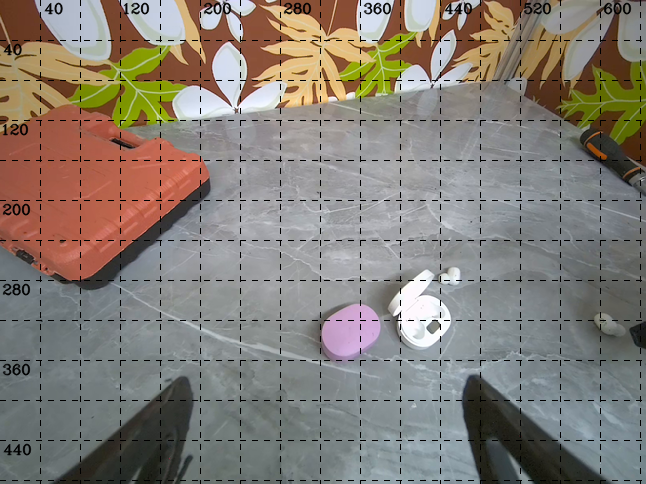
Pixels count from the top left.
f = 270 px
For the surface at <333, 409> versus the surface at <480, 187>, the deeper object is the surface at <480, 187>.
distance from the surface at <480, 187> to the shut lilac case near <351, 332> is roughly 33.5 centimetres
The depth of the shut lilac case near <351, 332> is 25.3 centimetres.
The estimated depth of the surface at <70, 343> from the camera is 26.2 centimetres.
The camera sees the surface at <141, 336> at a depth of 26.9 centimetres.
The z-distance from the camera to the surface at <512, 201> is 42.0 centimetres.
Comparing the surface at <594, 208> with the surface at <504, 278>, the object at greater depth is the surface at <594, 208>.
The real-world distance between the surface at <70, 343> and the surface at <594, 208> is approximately 69.9 centimetres.
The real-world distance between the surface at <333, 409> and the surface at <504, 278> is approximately 25.1 centimetres.
